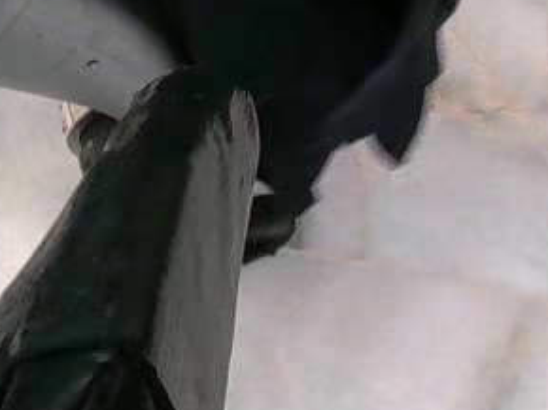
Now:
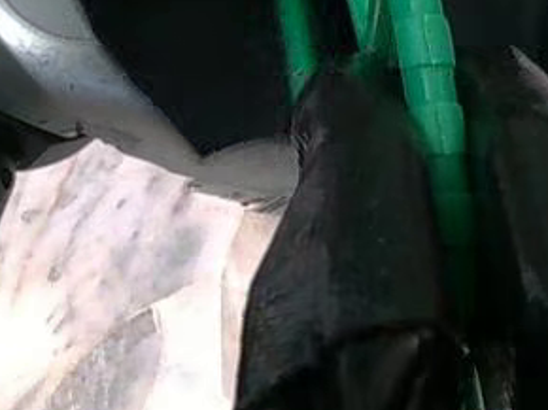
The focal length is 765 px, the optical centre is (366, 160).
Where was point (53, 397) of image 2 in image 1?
out of view
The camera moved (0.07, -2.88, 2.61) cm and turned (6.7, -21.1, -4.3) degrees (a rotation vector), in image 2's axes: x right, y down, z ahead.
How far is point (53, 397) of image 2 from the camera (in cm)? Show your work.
In image 1: out of view, so can't triangulate
Depth by eye ≈ 98.7 cm
